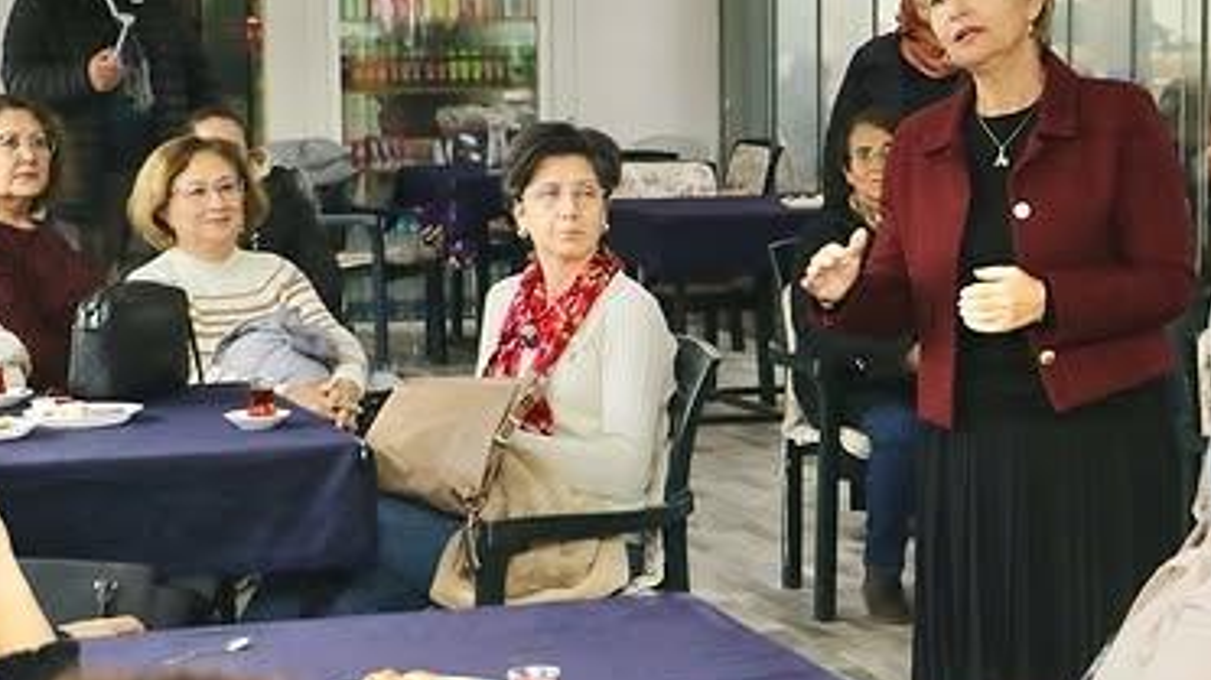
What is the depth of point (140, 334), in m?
6.734
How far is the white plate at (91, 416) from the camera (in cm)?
644.5
